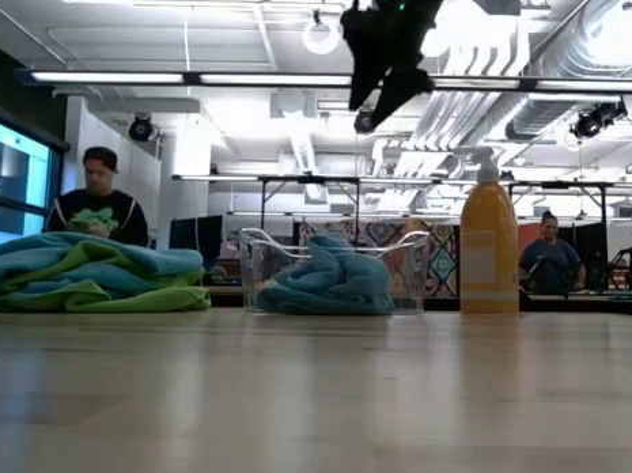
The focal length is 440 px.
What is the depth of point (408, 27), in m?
0.538
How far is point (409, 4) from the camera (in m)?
0.534
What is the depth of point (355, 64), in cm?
54.3
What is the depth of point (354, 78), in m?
0.549
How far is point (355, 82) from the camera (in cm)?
54.9
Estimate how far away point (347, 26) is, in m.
0.498
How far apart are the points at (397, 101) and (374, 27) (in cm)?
13.0
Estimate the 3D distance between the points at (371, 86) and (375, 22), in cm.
7.7
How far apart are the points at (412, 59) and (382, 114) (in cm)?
7.9
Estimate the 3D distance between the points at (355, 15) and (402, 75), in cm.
13.0
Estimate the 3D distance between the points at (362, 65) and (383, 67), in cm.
3.3
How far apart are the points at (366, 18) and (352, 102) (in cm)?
10.0
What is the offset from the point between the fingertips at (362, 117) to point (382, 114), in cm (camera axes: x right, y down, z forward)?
2.9, -0.9, 1.7
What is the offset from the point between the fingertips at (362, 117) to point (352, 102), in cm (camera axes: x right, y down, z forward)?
-1.3, -1.0, -3.0
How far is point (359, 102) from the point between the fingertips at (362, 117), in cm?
3.8
